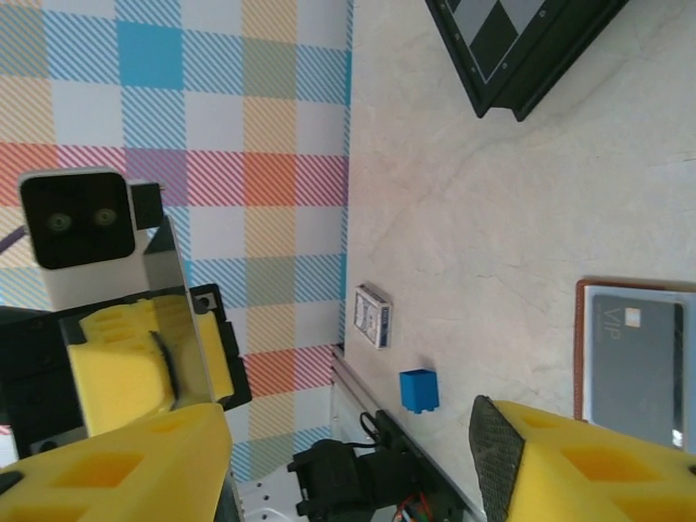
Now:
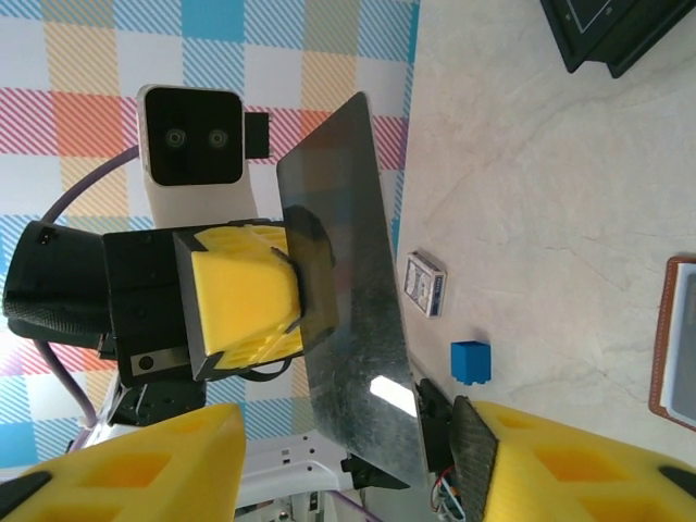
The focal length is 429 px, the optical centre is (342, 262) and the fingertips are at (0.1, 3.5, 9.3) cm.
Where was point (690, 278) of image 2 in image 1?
[594, 299]
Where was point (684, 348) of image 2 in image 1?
[597, 364]
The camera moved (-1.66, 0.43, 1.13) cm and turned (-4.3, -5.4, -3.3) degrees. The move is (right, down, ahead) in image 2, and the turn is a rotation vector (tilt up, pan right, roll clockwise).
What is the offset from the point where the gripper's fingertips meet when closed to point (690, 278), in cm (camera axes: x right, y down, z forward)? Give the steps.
In image 1: (594, 299)
Lens distortion: small
Without the rotation = (594, 299) rotated by (4.3, 5.4, 3.3) degrees = (648, 284)
Parallax in x = 648 - 690 = -42 px
Pixels from centre = 648 - 342 = 306 px
Depth = (focal length * move right - pixels from centre * move ahead) / parallax = (429 * (-1.66) - 306 * 1.13) / (-42) = (-712.14 - 345.78) / (-42) = -1057.92 / (-42) = 25.2 cm
Right of the camera ~ 20.7 cm
Down from the camera ~ 1.0 cm
From the fingertips = (right, down, depth) - fingertips = (20.7, 1.0, 25.2) - (0.1, 3.5, 9.3) = (20.6, -2.5, 15.9) cm
Is that point where the fingertips would close? no
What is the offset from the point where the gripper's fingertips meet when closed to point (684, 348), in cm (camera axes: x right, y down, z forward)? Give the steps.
In image 1: (597, 364)
Lens distortion: small
Without the rotation = (597, 364) rotated by (4.3, 5.4, 3.3) degrees = (644, 352)
Parallax in x = 644 - 684 = -40 px
Pixels from centre = 644 - 342 = 302 px
Depth = (focal length * move right - pixels from centre * move ahead) / parallax = (429 * (-1.66) - 302 * 1.13) / (-40) = (-712.14 - 341.26) / (-40) = -1053.4 / (-40) = 26.3 cm
Right of the camera ~ 21.3 cm
Down from the camera ~ 5.3 cm
From the fingertips = (right, down, depth) - fingertips = (21.3, 5.3, 26.3) - (0.1, 3.5, 9.3) = (21.2, 1.8, 17.0) cm
Is that point where the fingertips would close? no
